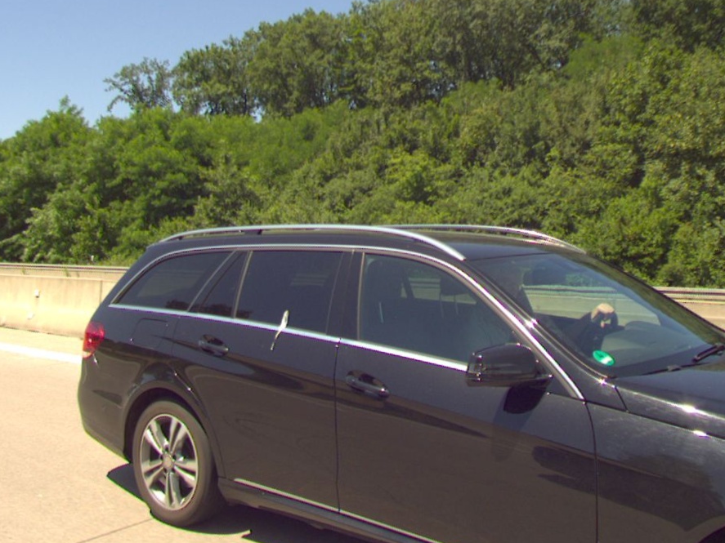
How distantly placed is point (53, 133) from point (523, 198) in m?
40.3

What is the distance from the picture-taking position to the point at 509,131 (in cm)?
3773

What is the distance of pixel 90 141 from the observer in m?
59.2

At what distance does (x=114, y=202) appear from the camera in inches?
2258

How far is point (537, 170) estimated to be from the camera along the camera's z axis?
118 feet

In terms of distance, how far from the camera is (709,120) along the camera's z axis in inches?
1204

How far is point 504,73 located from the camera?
75.0 metres

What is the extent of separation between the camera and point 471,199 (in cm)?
3875

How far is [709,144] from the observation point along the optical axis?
30.4 meters

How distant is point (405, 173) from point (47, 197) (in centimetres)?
3167

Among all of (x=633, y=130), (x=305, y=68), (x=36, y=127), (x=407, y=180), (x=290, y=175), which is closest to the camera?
(x=633, y=130)

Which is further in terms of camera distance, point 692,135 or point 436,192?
point 436,192

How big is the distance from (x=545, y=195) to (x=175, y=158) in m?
27.4

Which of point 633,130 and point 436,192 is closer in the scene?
point 633,130

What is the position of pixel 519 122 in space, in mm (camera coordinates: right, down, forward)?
(7142, -6639, 37354)

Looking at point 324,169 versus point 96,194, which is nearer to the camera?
point 324,169

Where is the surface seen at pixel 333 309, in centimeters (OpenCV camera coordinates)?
(-20, 25, 556)

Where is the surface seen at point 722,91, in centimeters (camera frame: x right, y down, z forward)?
(1319, -646, 3033)

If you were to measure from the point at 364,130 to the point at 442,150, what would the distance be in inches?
352

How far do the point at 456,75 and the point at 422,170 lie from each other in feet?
120

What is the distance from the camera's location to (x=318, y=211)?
136 ft

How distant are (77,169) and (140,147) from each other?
530cm

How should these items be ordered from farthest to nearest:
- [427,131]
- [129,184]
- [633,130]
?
[129,184] → [427,131] → [633,130]
